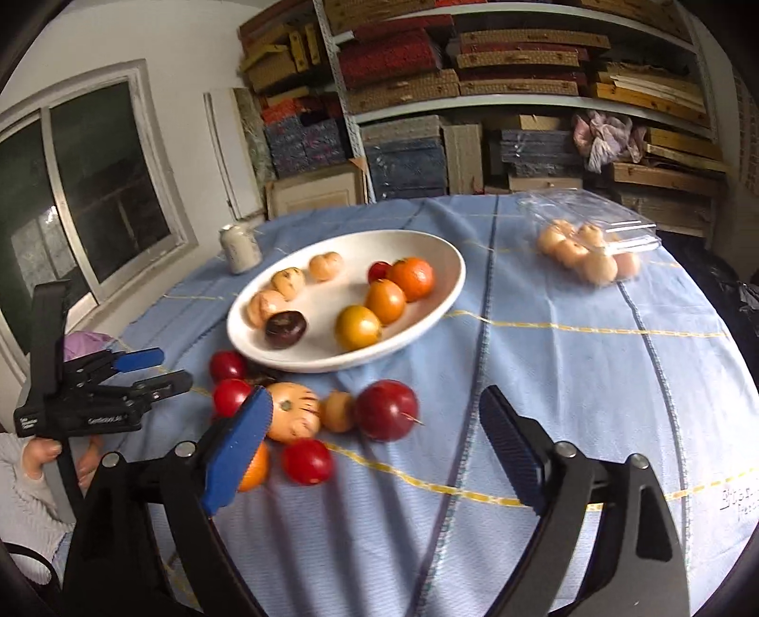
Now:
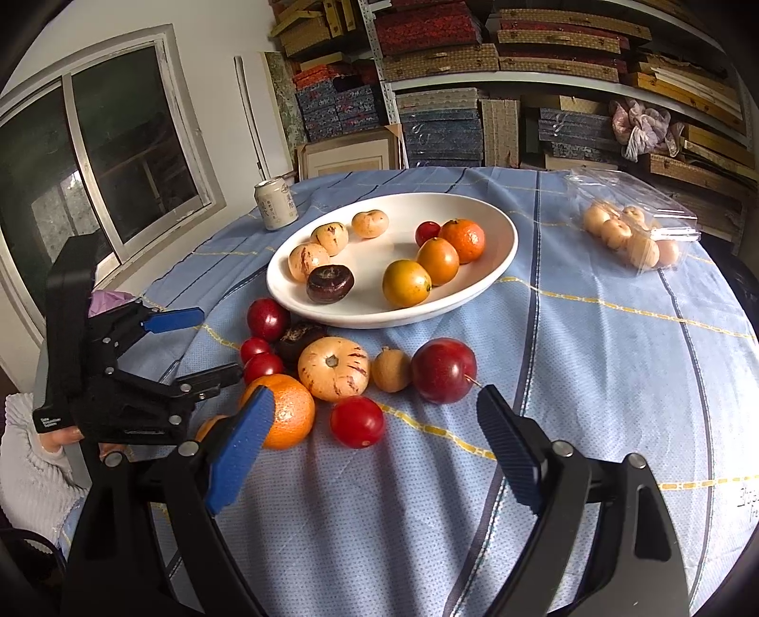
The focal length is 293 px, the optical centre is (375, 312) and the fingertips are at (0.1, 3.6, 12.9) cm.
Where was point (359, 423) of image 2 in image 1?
[309, 463]
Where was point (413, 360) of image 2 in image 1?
[356, 403]
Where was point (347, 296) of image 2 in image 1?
[300, 341]
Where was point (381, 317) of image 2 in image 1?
[330, 361]
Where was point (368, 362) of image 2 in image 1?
[319, 405]
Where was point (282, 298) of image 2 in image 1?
[241, 346]
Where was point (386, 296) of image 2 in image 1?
[337, 340]
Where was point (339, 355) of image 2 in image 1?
[292, 399]
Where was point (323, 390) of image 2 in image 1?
[280, 432]
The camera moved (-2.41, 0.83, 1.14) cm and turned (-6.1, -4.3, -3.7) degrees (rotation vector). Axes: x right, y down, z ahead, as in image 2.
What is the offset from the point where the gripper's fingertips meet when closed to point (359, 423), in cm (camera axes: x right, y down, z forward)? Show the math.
Match in image 1: (309, 463)
Lens distortion: too large to triangulate
Estimated depth: about 14.8 cm
Right of the camera: about -0.8 cm
Down from the camera: about 5.9 cm
Offset = (right, down, depth) - fingertips = (-0.8, 5.9, 14.8) - (0.1, 3.6, 12.9) = (-0.9, 2.3, 1.9) cm
Is that point where the fingertips would close? no
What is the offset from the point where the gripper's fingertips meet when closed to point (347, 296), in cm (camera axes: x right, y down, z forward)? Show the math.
Match in image 1: (300, 341)
Lens distortion: too large to triangulate
Estimated depth: about 26.8 cm
Right of the camera = (x - centre x) * depth / focal length = (347 - 375) * 26.8 / 293 = -2.6 cm
Down from the camera = (y - centre y) * depth / focal length = (296 - 312) * 26.8 / 293 = -1.5 cm
Offset = (right, down, depth) - fingertips = (-2.6, -1.5, 26.8) - (0.1, 3.6, 12.9) = (-2.7, -5.1, 13.9) cm
Is that point where the fingertips would close? no
